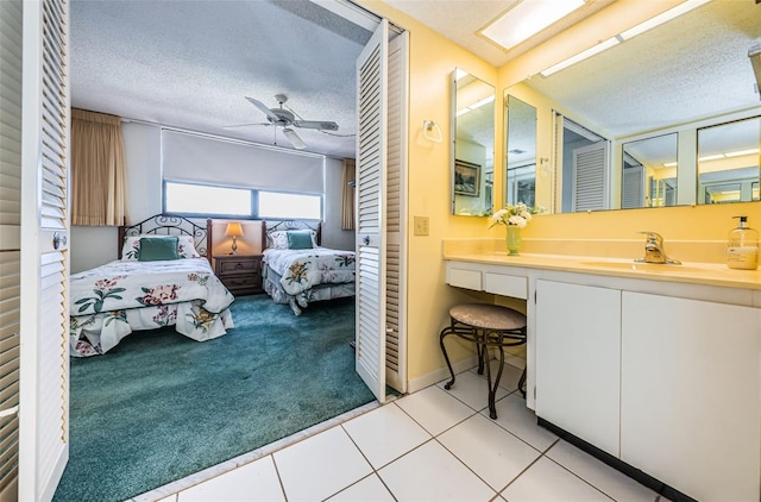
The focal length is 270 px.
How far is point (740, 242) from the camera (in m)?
1.140
